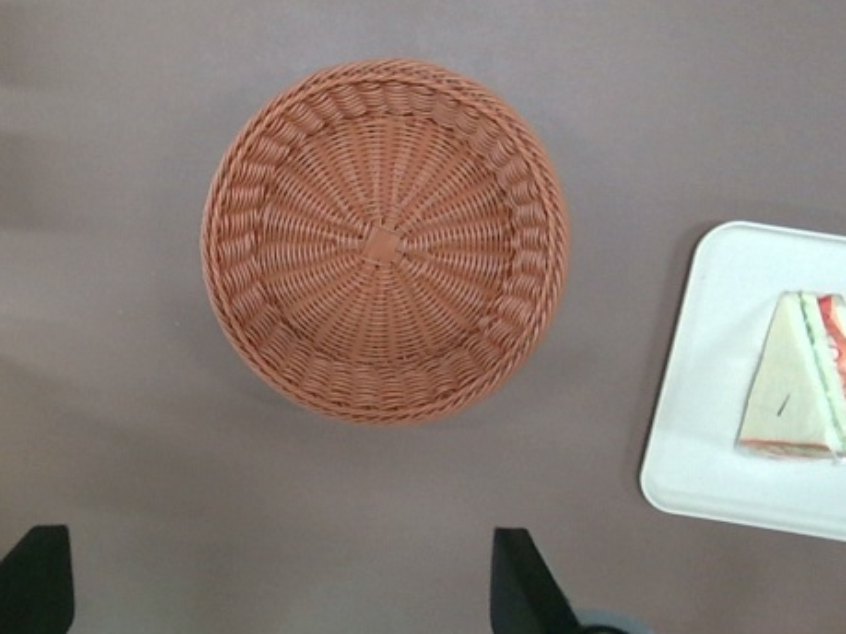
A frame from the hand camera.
Tell me the distance between the reddish-brown basket at (386, 234) and the tray at (747, 262).
a. 49.7 cm
b. 30.9 cm
c. 19.2 cm
b.
Please tell me the depth of the tray at (747, 262) as seen from the camera.
a. 38.1 cm
b. 60.7 cm
c. 96.5 cm
b.
what depth is the reddish-brown basket at (386, 234) at
a. 90.3 cm
b. 61.3 cm
c. 196.0 cm
d. 133.1 cm
b.
Verify: width of the reddish-brown basket at (386, 234) > 13 cm?
a. Yes
b. No
a.
